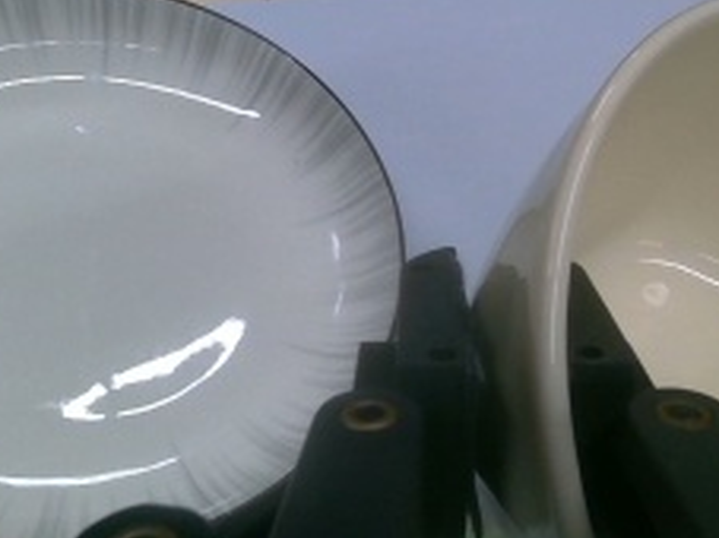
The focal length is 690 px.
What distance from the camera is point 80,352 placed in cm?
20.1

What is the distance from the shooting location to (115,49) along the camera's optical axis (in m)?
0.237

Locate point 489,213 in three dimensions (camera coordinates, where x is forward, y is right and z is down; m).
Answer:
(0.276, 0.053, -0.023)

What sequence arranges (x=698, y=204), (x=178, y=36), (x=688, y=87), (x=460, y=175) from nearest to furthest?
1. (x=688, y=87)
2. (x=698, y=204)
3. (x=178, y=36)
4. (x=460, y=175)

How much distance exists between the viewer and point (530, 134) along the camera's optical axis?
304mm

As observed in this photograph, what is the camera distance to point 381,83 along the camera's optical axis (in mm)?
290

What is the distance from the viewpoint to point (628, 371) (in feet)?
0.235

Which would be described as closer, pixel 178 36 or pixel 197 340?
pixel 197 340

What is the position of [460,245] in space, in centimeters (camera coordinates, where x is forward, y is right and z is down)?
(26.5, 4.0, -0.9)

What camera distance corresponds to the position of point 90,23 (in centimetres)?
23.4

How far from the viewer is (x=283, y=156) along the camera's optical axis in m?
0.243

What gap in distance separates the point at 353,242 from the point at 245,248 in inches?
1.38

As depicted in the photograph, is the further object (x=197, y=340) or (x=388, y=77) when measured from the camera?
(x=388, y=77)

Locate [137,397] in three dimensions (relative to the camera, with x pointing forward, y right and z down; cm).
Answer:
(20.0, -6.2, 3.6)

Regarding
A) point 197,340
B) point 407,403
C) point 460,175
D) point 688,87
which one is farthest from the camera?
point 460,175

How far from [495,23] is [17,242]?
0.234 metres

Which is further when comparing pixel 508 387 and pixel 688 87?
pixel 688 87

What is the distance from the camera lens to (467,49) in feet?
1.040

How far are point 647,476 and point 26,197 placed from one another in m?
0.207

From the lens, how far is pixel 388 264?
21.7 cm

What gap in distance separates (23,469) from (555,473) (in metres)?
0.158

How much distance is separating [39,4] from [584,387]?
0.732 ft

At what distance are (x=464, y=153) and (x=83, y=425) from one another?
0.176 metres
